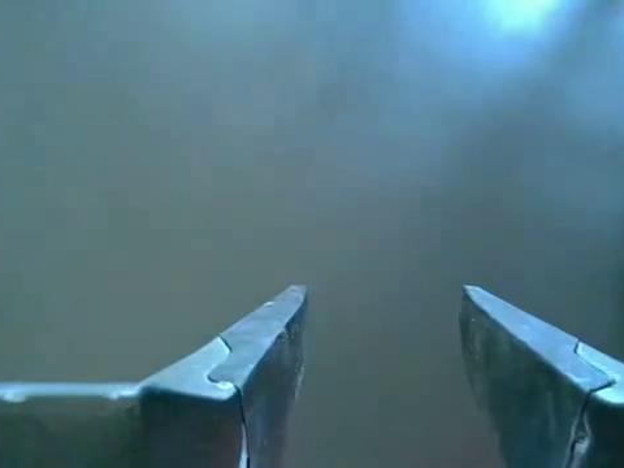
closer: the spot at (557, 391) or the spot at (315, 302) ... the spot at (557, 391)
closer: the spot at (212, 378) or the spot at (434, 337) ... the spot at (212, 378)
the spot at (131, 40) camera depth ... 315 mm
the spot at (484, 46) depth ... 353 mm
